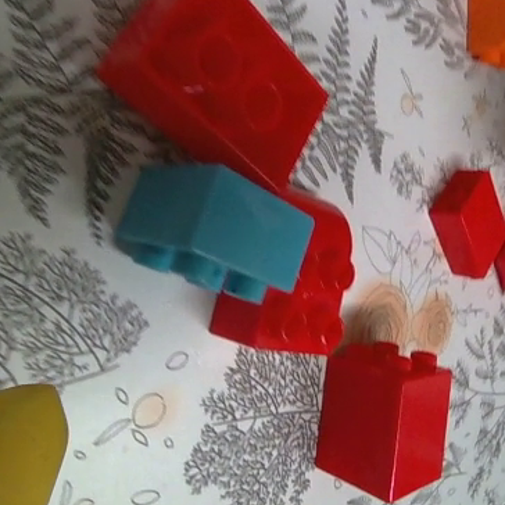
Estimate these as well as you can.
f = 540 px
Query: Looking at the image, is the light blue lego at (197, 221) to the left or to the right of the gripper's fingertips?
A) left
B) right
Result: A) left
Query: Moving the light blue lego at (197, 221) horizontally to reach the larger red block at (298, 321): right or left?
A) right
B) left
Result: A) right
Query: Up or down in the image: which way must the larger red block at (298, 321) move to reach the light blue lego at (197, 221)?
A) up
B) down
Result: A) up
